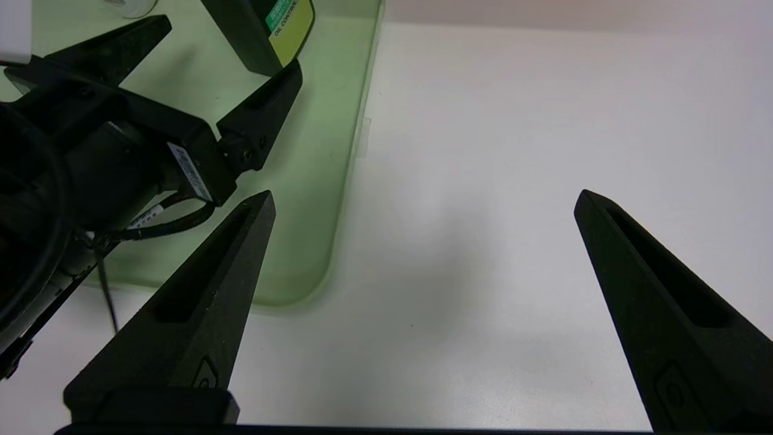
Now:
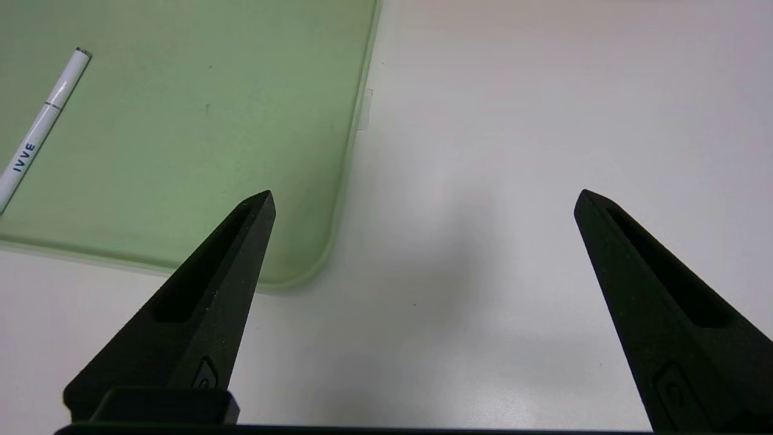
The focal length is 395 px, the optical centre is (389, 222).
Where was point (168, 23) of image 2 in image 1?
[179, 61]
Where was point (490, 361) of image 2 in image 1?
[488, 368]
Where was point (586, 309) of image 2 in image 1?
[576, 316]
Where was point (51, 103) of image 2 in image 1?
hidden
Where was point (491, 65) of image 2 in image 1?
[480, 91]
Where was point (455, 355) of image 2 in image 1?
[455, 364]
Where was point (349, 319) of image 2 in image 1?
[354, 332]
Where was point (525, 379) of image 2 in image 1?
[522, 385]
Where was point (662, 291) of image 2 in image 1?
on the gripper
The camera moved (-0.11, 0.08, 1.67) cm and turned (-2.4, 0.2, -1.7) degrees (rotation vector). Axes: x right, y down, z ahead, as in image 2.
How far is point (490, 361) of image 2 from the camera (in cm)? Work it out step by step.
In image 1: (488, 368)
Lens distortion: small
Without the rotation = (488, 368) rotated by (2.4, -0.2, 1.7) degrees = (481, 352)
Shift in x = 481 - 490 = -9 px, too small to triangulate
Estimated depth ~ 21.5 cm
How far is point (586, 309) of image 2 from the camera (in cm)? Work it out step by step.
In image 1: (576, 316)
Lens distortion: small
Without the rotation = (576, 316) rotated by (2.4, -0.2, 1.7) degrees = (570, 304)
Shift in x = 570 - 586 = -16 px
Pixels from centre = 570 - 389 = 181 px
Depth = (focal length * move right - pixels from centre * move ahead) / shift = (395 * (-0.11) - 181 * 1.67) / (-16) = (-43.45 - 302.27) / (-16) = -345.72 / (-16) = 21.6 cm
